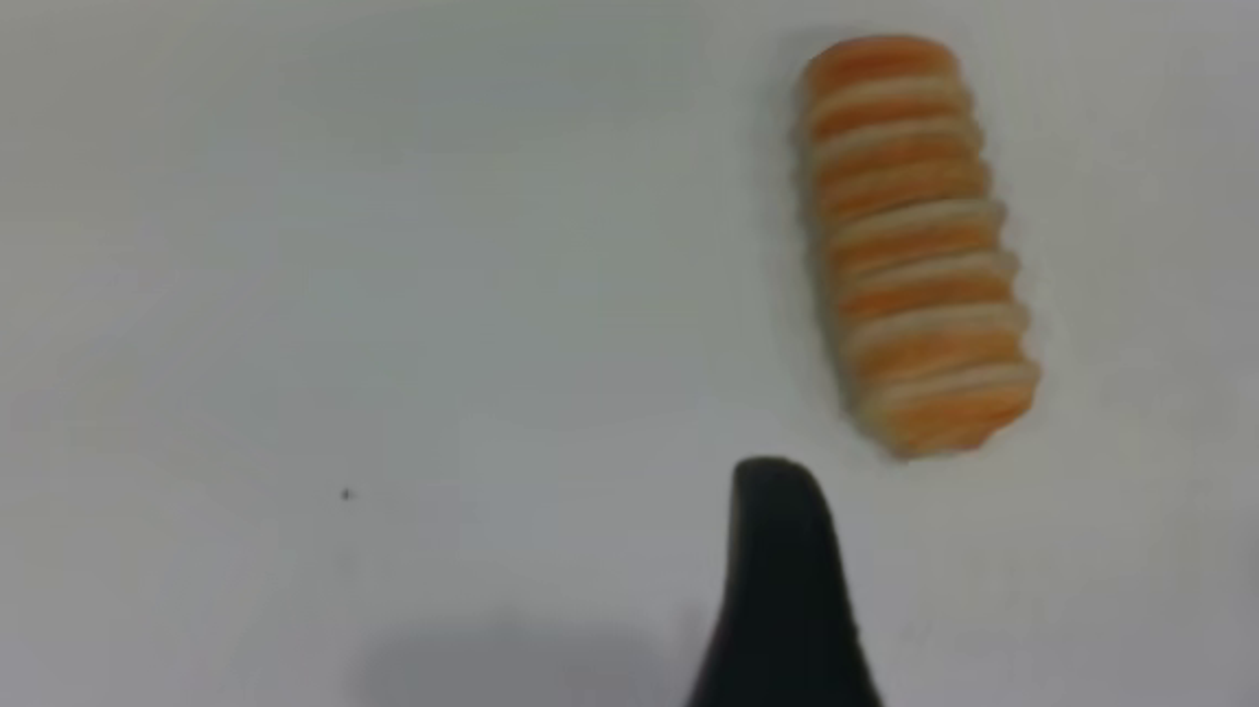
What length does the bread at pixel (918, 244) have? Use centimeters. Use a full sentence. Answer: Measured along its longest side, the bread at pixel (918, 244) is about 14.9 centimeters.
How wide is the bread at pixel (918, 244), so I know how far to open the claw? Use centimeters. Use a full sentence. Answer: The width of the bread at pixel (918, 244) is 6.5 centimeters.
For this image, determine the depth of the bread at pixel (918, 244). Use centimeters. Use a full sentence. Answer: In camera coordinates, the bread at pixel (918, 244) has a depth of 45.1 centimeters.
